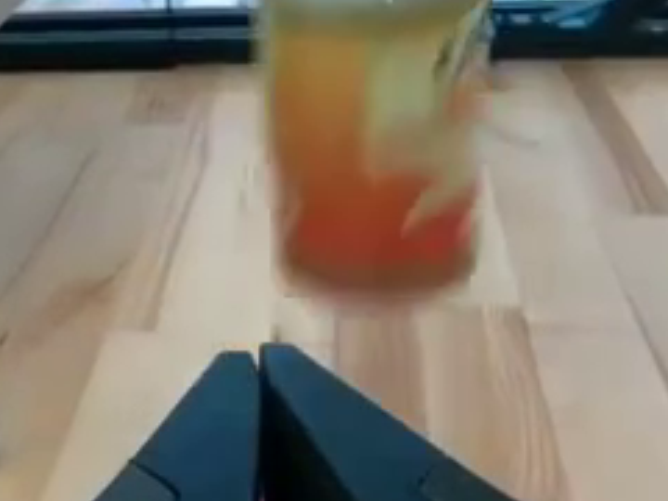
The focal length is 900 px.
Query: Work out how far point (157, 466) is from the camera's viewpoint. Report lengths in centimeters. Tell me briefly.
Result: 7.3 centimeters, roughly.
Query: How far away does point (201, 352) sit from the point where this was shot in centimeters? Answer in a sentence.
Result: Point (201, 352) sits about 38.1 centimeters away.
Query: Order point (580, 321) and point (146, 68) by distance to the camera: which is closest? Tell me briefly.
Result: Point (580, 321), it seems.
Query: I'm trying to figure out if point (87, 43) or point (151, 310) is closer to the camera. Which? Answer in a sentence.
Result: Point (151, 310) sits closer.
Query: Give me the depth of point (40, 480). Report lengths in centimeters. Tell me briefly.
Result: 31.4 centimeters or so.
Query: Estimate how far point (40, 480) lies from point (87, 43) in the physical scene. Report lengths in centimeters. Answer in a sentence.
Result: I get 41.8 centimeters.
